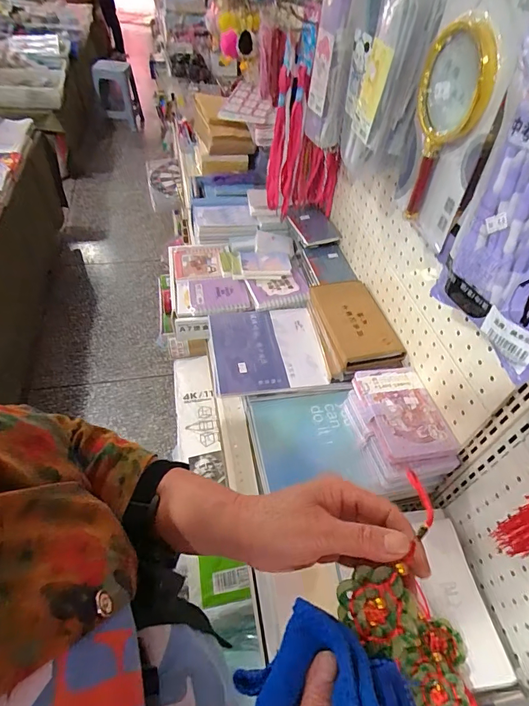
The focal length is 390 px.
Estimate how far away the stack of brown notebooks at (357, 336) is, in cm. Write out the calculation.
Opposite edges: (343, 282), (369, 368)
True size ≈ 15.7 cm
Size in the image = √((369 − 343)² + (368 − 282)²) = 90 px
Distance = focal length × true size ÷ size in the image = 390 × 15.7 ÷ 90 = 68.0 cm
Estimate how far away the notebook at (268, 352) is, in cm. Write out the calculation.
Opposite edges: (209, 352), (323, 352)
True size ≈ 20.3 cm
Size in the image = 323 − 209 = 114 px
Distance = focal length × true size ÷ size in the image = 390 × 20.3 ÷ 114 = 69.4 cm
